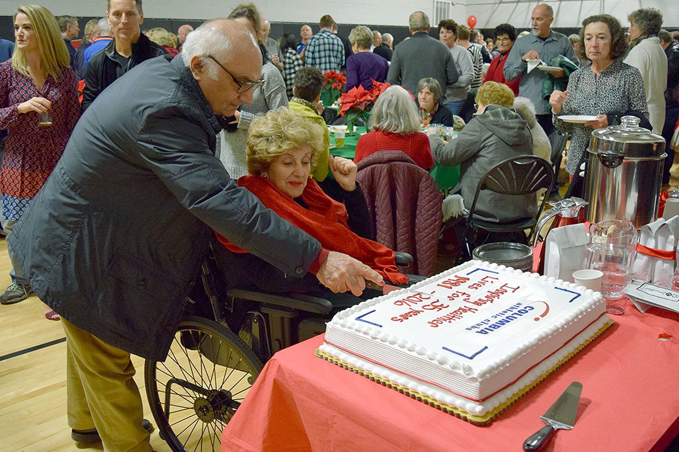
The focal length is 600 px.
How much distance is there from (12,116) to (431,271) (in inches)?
96.4

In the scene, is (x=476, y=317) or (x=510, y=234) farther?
(x=510, y=234)

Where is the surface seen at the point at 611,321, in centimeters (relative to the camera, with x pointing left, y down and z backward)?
(-61, 21, -134)

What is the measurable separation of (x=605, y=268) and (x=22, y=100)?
3081 mm

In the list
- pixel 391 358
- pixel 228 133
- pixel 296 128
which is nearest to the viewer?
pixel 391 358

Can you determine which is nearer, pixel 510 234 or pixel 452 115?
pixel 510 234

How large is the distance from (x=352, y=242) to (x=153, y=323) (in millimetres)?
709

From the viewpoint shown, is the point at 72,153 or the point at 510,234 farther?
the point at 510,234

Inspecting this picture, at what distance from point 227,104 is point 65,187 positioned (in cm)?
51

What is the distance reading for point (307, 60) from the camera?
739 centimetres

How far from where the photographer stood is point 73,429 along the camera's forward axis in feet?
7.36

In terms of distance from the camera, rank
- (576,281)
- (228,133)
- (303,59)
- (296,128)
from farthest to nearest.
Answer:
(303,59) → (228,133) → (296,128) → (576,281)

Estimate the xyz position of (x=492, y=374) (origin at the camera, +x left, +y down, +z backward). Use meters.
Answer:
(-0.26, 0.25, -1.00)

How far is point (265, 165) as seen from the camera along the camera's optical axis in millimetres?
1972

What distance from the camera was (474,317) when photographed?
3.97 feet

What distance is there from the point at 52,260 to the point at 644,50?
489 centimetres

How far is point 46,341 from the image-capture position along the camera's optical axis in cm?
311

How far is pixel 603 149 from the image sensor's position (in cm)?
167

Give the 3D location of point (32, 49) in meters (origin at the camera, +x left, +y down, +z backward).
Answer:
(1.65, -0.95, -3.23)

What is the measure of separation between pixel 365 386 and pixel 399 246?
89.0 inches

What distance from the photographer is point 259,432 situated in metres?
1.25

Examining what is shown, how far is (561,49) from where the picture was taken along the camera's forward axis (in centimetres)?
574

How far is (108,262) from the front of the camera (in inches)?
66.0
